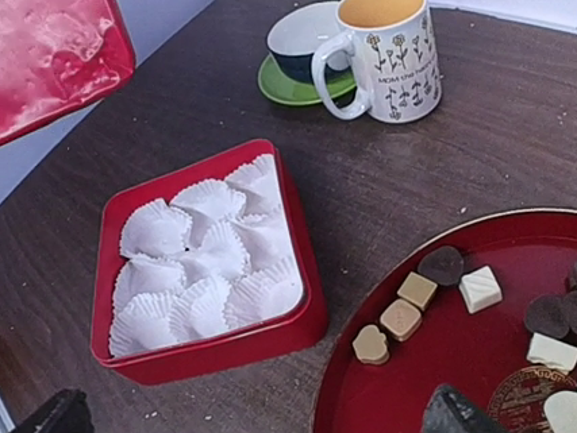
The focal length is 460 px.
whats closer to the camera the surface at (262, 286) or the surface at (70, 304)
The surface at (262, 286)
What's the depth to the surface at (320, 428)?
~28.7 cm
What's the as-the-crow-flies distance from the surface at (70, 304) to the surface at (299, 290)?
~26.2 cm
How far is the surface at (299, 290) from where the picture was taken?
~35.3 cm
Give the depth of the surface at (487, 78) relative to the camera.
~44.9 cm
Next, the distance between the surface at (487, 78) and the surface at (320, 428).
~38.1 cm
Length of the straight line joining the surface at (262, 286) and the surface at (169, 331)?
~8.7 cm
